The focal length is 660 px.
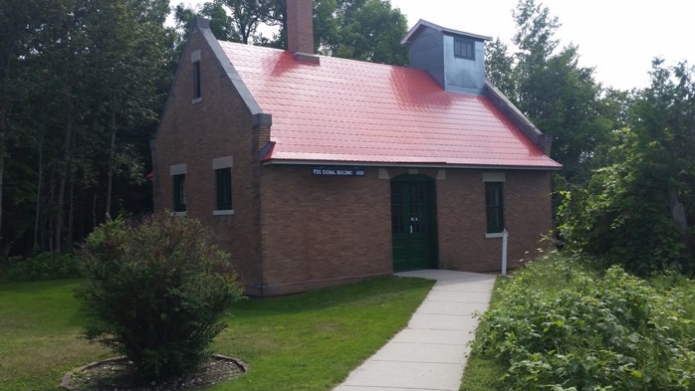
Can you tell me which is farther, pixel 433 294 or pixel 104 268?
pixel 433 294

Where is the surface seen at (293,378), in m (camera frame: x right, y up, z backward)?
(-0.63, -2.14, -7.78)

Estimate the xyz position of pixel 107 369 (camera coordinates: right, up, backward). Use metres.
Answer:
(-3.18, -2.30, -8.80)

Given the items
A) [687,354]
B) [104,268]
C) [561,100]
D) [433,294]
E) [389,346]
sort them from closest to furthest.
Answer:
[687,354]
[104,268]
[389,346]
[433,294]
[561,100]

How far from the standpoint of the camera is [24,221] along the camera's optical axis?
27.5 meters

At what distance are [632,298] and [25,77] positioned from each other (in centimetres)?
2207

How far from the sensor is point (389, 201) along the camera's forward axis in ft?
56.8

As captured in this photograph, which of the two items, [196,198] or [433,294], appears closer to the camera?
[433,294]

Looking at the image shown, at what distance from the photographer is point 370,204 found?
16.9 metres

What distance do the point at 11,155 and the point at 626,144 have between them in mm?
22522

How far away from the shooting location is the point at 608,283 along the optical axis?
8.34 metres

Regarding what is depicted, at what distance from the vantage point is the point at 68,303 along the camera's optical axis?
50.9ft

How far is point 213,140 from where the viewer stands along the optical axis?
17.7m

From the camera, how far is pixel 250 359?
9.03 m

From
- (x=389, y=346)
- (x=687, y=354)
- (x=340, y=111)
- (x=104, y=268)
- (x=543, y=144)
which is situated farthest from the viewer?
(x=543, y=144)

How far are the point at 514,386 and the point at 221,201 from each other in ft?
40.0

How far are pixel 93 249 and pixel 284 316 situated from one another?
17.6 ft

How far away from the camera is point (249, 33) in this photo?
38.4 metres

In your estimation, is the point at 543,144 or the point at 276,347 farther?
the point at 543,144

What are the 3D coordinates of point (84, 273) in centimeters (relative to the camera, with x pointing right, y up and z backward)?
(-314, -93, -795)

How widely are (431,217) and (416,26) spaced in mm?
8792

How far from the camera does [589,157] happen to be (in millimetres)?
32672

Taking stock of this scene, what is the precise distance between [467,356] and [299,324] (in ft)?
12.6
